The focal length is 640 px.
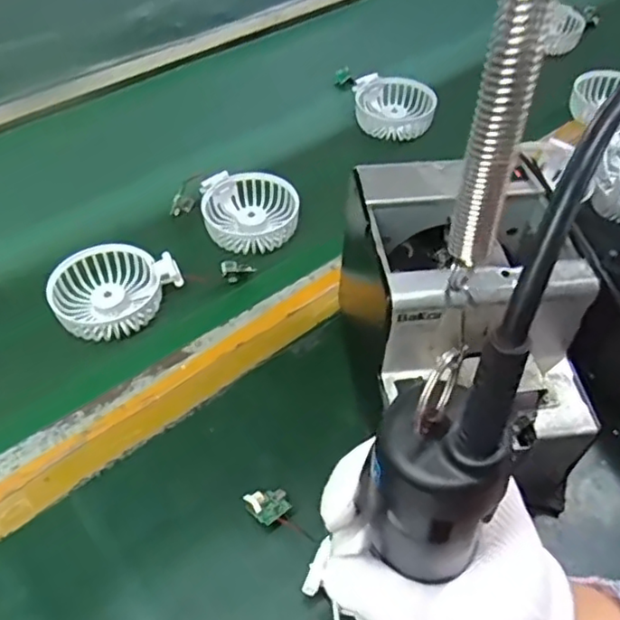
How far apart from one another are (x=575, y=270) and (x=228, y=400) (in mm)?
257

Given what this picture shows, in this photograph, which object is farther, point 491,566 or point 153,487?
point 153,487

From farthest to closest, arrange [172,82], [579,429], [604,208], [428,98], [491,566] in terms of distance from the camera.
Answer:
[172,82] > [428,98] > [604,208] > [579,429] > [491,566]

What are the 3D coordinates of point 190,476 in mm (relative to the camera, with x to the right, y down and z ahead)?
(-82, 114, 437)

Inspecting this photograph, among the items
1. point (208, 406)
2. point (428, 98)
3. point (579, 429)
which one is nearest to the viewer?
point (579, 429)

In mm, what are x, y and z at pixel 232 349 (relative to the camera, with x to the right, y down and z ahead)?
(-61, 31, 504)

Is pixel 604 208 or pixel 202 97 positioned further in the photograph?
pixel 202 97

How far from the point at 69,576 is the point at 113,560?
0.090 feet

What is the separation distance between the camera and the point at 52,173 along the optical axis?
44.59 inches

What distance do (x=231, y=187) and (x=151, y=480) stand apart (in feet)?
0.972

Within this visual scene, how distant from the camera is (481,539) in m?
0.235

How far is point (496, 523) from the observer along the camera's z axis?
0.786 feet

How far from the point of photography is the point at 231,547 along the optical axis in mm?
405

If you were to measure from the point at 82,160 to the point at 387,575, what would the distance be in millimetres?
1066

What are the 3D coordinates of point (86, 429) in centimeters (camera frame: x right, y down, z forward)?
(-16.2, 8.7, 46.4)

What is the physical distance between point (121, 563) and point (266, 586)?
0.091 meters

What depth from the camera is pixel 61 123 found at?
43.06 inches

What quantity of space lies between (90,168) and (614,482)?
0.991m

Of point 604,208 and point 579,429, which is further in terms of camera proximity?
point 604,208

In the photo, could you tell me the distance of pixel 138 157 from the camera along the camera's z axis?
114.1 centimetres

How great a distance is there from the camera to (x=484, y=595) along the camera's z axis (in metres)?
0.231

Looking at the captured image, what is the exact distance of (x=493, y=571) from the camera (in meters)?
0.235

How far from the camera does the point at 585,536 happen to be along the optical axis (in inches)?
16.43
